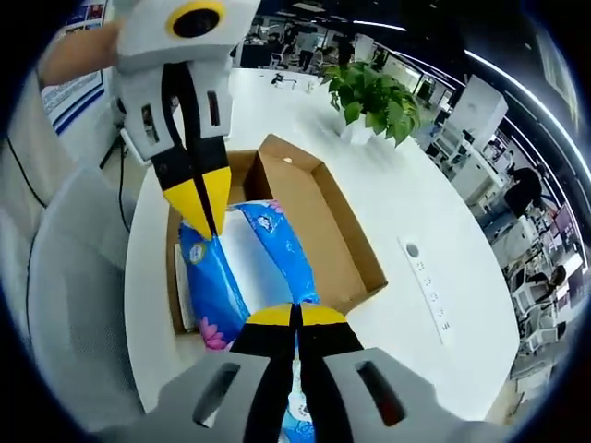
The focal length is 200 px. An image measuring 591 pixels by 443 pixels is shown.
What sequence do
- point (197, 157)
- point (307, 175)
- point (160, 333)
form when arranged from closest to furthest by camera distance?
1. point (197, 157)
2. point (160, 333)
3. point (307, 175)

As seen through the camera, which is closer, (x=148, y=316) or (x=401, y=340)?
(x=148, y=316)

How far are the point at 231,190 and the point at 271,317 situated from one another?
0.334m

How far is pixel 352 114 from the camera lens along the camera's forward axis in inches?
18.86

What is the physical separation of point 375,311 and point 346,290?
0.093m

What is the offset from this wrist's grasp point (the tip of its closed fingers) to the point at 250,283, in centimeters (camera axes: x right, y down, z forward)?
(-4.4, -0.9, 0.2)

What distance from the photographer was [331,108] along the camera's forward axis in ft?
2.795

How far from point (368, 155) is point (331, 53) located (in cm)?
595.5

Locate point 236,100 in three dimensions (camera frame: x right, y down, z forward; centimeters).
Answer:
(-25.8, -51.4, 70.5)

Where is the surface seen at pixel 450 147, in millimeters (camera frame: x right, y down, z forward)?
(2374, -1097, 2152)

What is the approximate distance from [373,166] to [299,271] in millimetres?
548

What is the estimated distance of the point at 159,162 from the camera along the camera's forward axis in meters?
0.089

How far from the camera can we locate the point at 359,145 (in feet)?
2.148

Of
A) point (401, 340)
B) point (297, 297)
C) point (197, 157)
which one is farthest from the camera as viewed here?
point (401, 340)

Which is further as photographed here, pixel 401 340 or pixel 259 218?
pixel 401 340

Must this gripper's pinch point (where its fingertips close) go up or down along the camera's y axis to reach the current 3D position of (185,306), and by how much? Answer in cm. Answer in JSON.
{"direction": "down", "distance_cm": 4.9}

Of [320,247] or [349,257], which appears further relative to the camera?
[349,257]

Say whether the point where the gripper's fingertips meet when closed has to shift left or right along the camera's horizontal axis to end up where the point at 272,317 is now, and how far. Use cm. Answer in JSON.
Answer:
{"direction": "left", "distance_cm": 2.3}

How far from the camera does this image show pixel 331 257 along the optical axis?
0.973ft

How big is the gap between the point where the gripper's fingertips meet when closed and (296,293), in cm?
1.1

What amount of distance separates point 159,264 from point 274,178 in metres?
0.248

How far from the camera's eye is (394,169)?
0.616 m

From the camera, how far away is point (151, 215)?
30.7 centimetres

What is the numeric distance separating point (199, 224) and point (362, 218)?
0.377 m

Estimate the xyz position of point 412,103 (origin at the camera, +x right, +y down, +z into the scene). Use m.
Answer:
(0.364, -0.360, 0.452)

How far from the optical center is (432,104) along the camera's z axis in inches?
157.69

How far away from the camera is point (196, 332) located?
15.7 centimetres
